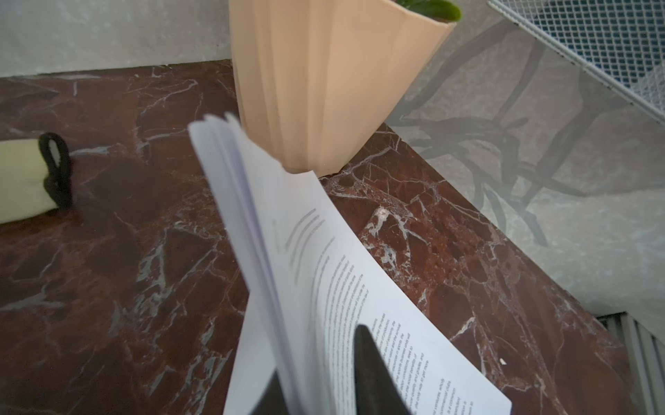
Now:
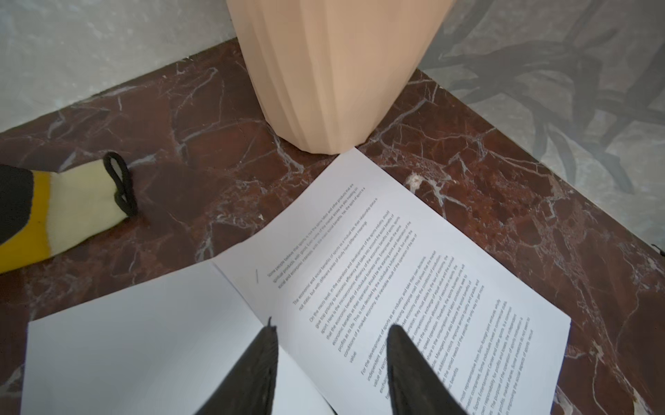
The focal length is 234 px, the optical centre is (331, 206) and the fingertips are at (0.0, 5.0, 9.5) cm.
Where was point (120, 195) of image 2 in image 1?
[52, 181]
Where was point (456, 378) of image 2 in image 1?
out of view
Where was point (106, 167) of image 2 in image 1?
[41, 148]
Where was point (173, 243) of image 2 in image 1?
[112, 246]
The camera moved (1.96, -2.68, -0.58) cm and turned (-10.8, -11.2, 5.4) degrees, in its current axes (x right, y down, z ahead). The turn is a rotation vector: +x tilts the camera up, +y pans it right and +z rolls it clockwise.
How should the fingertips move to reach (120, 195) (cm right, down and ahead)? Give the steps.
Same point in image 1: (52, 181)
Lens distortion: small
With the camera's turn undone = (52, 181) rotated by (10.8, 11.2, -5.4) degrees = (135, 164)
Disparity in y = 164 - 195 = -31 px
Pixels from centre = 164 - 206 = -42 px
Depth = (focal length * move down - pixels from centre * move ahead) / disparity = (234 * (-2.68) - (-42) * (-0.58)) / (-31) = (-627.12 - 24.36) / (-31) = -651.48 / (-31) = 21.0 cm
Right of the camera ≈ -19.1 cm
Down from the camera ≈ -0.9 cm
Offset = (right, down, depth) - fingertips = (-19.1, -0.9, 21.0) - (0.0, 5.0, 9.5) = (-19.1, -5.9, 11.5) cm
Between the fingers? no
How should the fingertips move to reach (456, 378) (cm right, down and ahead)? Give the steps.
Same point in image 1: out of view, so can't triangulate
Depth ≈ 20.9 cm
Right of the camera ≈ 11.2 cm
Down from the camera ≈ 14.5 cm
Offset = (right, down, depth) - fingertips = (11.2, 14.5, 20.9) - (0.0, 5.0, 9.5) = (11.2, 9.5, 11.4) cm
Between the fingers? no
